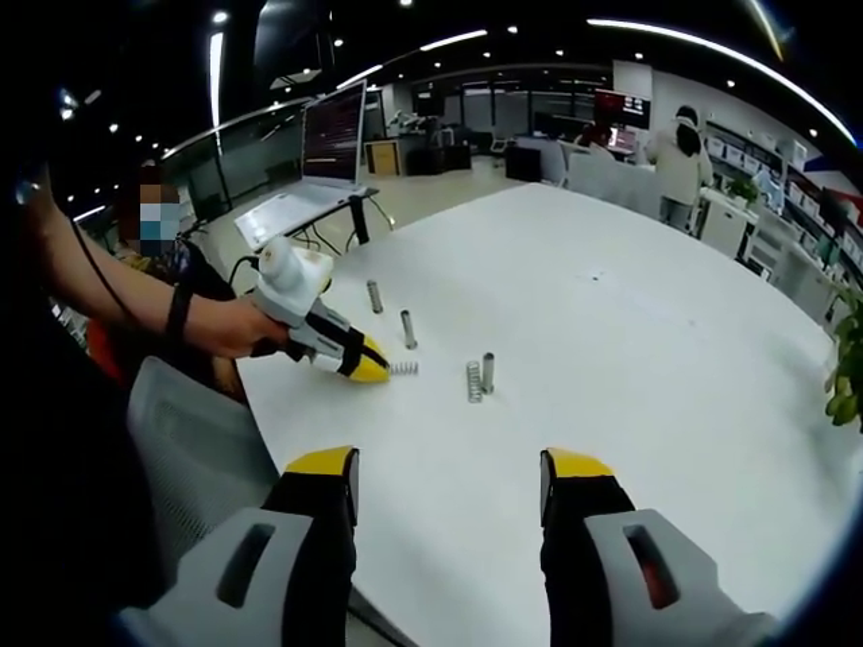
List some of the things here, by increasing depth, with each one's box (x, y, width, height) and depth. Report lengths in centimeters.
1. metal pin: [481, 352, 14, 43]; 29.0 cm
2. metal spring: [467, 361, 16, 42]; 34.3 cm
3. metal spring: [388, 361, 30, 14]; 36.4 cm
4. metal pin: [367, 280, 16, 34]; 42.7 cm
5. silver laptop: [235, 81, 132, 170]; 49.7 cm
6. wooden cabinet: [365, 140, 37, 35]; 437.8 cm

